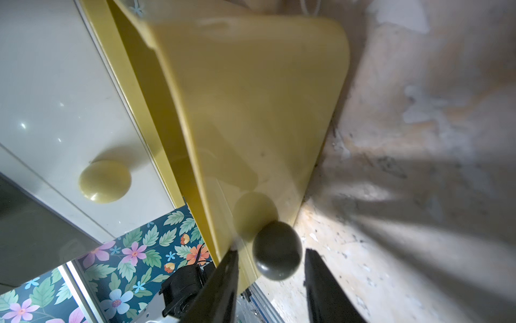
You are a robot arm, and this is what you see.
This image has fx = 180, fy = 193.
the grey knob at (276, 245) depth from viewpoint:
0.090 metres
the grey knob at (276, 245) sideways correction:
0.005 metres to the right
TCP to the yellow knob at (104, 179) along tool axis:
0.038 metres
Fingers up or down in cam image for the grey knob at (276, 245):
up
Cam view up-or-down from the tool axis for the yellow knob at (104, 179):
up
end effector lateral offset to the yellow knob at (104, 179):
0.109 metres to the left
